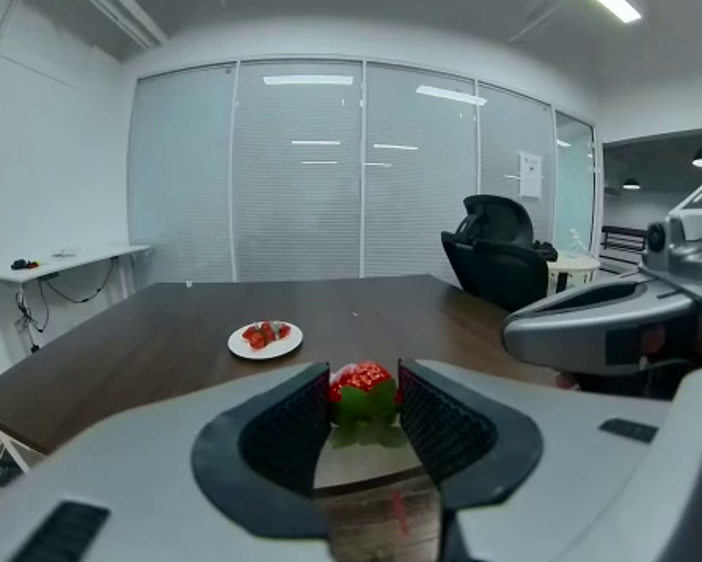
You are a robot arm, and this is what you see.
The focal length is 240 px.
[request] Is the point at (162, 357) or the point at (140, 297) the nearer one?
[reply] point at (162, 357)
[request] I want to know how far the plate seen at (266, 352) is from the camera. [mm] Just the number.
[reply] 449
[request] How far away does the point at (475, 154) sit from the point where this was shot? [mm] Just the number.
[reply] 1778
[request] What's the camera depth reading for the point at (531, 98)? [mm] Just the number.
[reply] 1644
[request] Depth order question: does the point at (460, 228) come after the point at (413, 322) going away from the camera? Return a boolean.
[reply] true
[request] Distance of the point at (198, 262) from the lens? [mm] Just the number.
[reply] 1861
